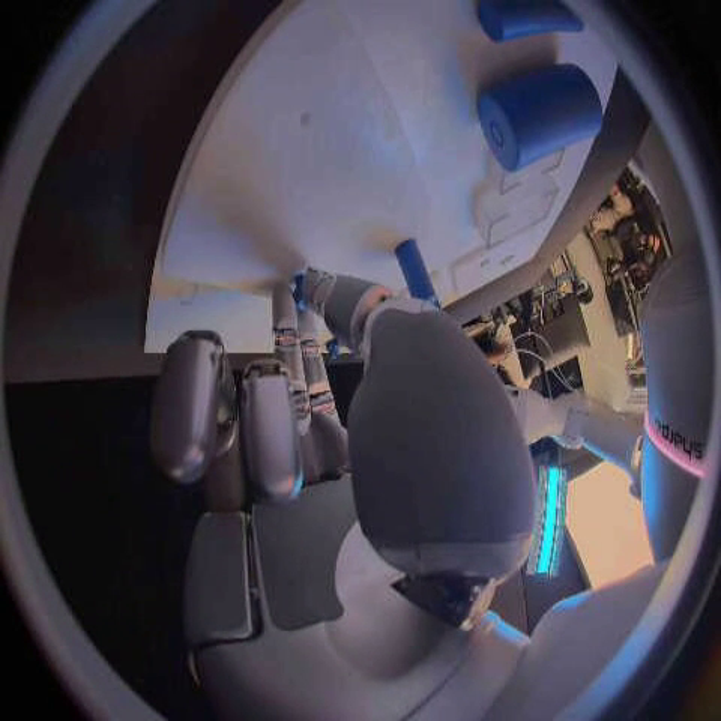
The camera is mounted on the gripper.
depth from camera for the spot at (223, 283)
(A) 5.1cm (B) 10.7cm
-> (B)
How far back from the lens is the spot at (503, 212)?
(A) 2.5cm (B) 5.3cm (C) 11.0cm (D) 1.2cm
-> (C)
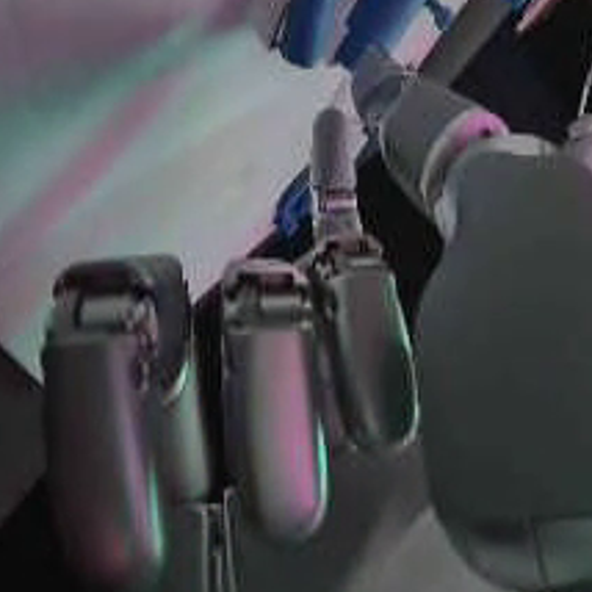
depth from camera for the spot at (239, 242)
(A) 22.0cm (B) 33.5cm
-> (B)
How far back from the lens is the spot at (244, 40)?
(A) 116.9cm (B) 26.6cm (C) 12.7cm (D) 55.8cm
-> (C)
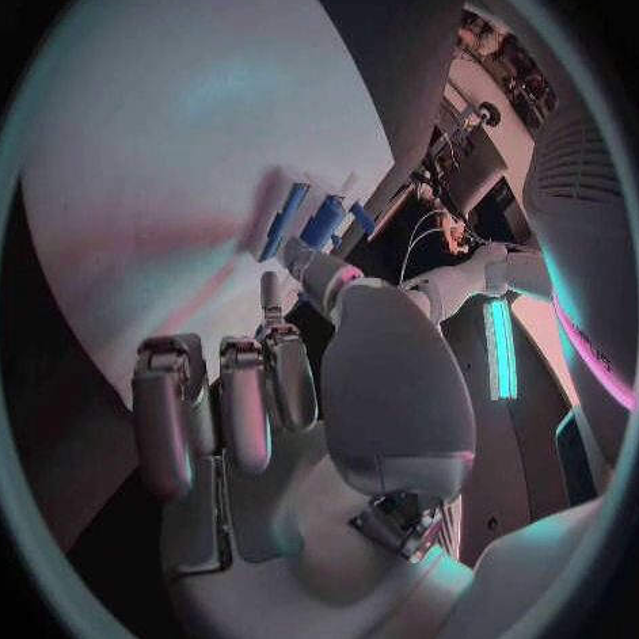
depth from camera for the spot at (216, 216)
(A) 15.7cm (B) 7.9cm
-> (B)
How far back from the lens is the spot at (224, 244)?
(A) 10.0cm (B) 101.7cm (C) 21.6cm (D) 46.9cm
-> (A)
